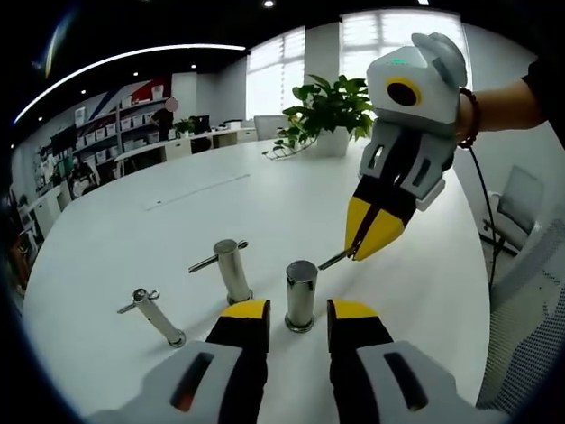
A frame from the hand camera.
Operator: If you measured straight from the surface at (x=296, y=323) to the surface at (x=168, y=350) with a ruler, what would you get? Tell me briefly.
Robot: Looks like 0.116 m.
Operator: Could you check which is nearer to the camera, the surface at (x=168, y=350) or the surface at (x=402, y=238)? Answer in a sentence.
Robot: The surface at (x=168, y=350) is in front.
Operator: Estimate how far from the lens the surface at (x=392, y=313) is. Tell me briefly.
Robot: Maybe 0.139 m.
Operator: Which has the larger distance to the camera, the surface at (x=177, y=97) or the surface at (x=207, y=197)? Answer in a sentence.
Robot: The farther one is the surface at (x=177, y=97).
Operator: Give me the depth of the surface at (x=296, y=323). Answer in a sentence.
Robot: Its depth is about 0.135 m.
